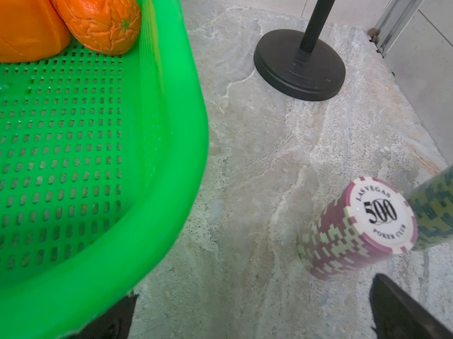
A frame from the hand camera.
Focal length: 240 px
To center the gripper on the green basket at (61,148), go left or right? Answer: left
how far is the orange at (6,18) away from the gripper tips
(in cm) Answer: 24.7
What's the depth to the green basket in cm? Answer: 18.0
From the hand camera, give the green basket's vertical offset from the gripper centerline. (in cm) Count up as positive. Answer: +0.7
